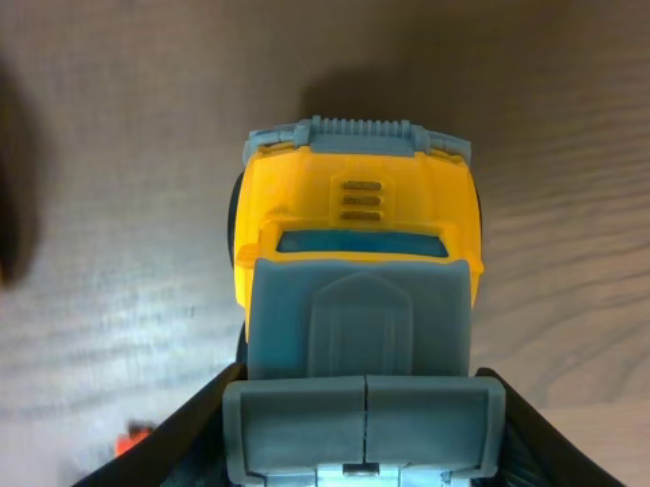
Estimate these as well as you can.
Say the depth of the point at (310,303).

77 millimeters

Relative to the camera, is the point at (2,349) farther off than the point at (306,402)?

yes

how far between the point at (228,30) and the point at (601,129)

120 millimeters

